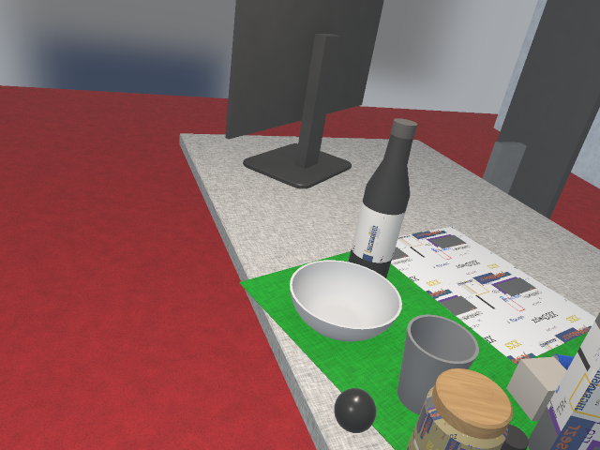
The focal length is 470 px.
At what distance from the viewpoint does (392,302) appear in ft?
1.915

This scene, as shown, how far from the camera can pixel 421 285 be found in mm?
692

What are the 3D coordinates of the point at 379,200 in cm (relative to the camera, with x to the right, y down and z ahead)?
(10.3, -3.2, 61.2)

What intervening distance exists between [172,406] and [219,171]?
862 mm

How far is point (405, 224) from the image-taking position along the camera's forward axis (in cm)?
86.9

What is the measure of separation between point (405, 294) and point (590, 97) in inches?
78.58

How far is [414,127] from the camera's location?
0.582m

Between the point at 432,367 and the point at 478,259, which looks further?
the point at 478,259

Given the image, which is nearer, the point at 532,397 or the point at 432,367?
the point at 432,367

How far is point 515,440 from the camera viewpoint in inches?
17.27

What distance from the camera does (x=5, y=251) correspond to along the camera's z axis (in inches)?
79.30

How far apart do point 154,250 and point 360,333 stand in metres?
1.835

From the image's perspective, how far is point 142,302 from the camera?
6.100 ft

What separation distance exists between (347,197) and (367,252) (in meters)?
0.306

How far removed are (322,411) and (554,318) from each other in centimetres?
39.9

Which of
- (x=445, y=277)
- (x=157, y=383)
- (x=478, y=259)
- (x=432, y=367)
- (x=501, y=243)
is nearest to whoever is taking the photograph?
(x=432, y=367)

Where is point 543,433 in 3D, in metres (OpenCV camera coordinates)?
(0.227, 0.195, 0.440)

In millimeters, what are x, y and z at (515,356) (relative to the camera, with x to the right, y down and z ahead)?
(265, 162, 581)

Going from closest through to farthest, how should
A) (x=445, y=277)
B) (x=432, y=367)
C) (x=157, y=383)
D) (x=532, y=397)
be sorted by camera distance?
1. (x=432, y=367)
2. (x=532, y=397)
3. (x=445, y=277)
4. (x=157, y=383)

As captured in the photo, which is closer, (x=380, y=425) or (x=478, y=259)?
(x=380, y=425)

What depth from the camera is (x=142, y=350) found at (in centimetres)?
163.7

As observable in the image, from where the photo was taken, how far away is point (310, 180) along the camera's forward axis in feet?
3.157

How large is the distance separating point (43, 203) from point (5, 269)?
59.6cm
